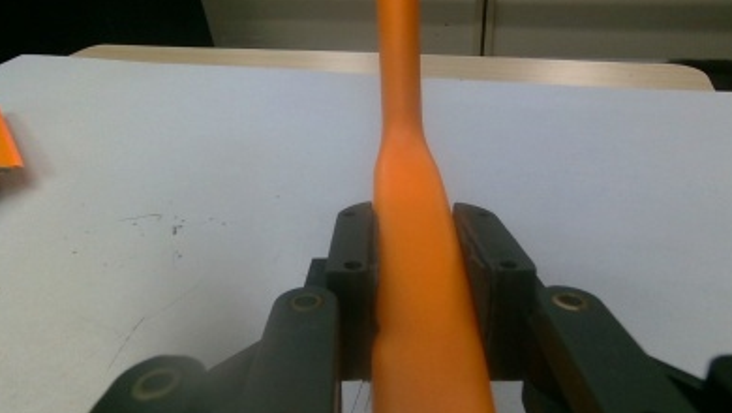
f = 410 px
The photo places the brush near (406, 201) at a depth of 0.116 metres.
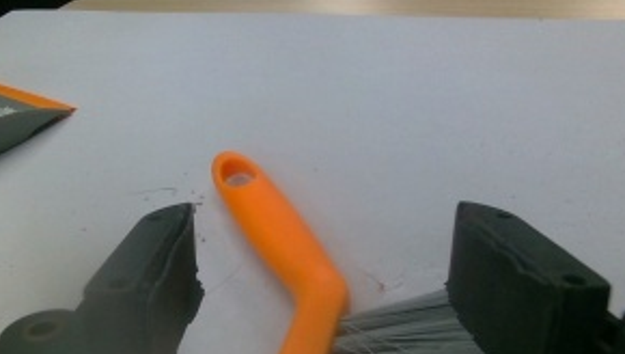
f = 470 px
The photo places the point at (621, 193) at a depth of 0.196 metres.
